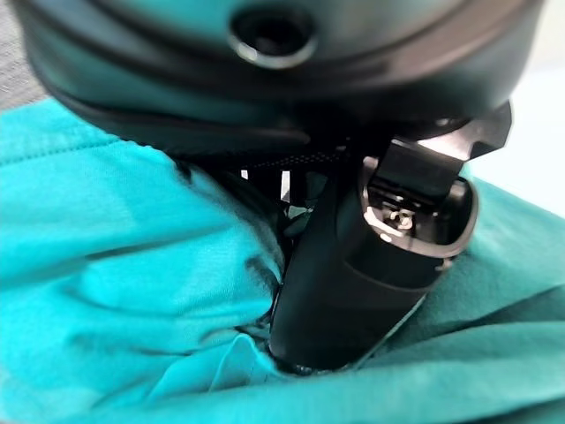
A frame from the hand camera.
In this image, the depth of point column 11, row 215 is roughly 8.9 centimetres.
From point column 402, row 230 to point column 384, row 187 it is 1.1 centimetres.
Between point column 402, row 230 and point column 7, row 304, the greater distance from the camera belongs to point column 7, row 304.
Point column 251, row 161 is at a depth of 7.9 centimetres.
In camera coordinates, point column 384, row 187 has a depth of 6.4 centimetres.
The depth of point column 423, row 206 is 6.6 centimetres.
